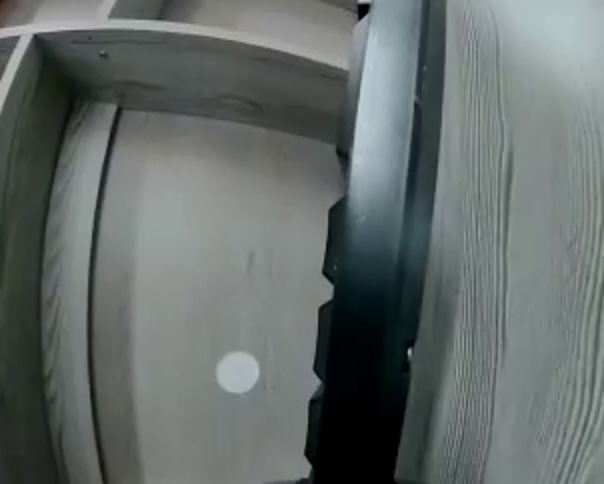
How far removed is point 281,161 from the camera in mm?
387

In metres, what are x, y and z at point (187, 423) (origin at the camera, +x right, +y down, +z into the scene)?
(-0.140, 0.197, 0.302)

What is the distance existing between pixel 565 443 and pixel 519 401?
0.101 feet

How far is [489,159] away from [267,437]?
1.192 ft

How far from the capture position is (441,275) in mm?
180

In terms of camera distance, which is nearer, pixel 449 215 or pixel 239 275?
pixel 449 215

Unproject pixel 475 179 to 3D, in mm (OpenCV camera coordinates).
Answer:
(102, -43, 169)

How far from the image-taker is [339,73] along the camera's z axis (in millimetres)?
282

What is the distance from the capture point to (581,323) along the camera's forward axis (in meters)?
0.091

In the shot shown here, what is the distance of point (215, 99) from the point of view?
33.2 centimetres

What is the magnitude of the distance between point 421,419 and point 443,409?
2.1 centimetres

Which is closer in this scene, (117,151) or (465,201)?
(465,201)

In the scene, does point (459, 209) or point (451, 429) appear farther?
point (459, 209)

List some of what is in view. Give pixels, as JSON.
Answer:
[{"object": "keyboard", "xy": [375, 257]}]

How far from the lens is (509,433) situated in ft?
0.351

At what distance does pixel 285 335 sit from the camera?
350mm

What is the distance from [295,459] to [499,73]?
1.429 feet

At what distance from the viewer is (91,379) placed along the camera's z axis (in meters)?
0.283
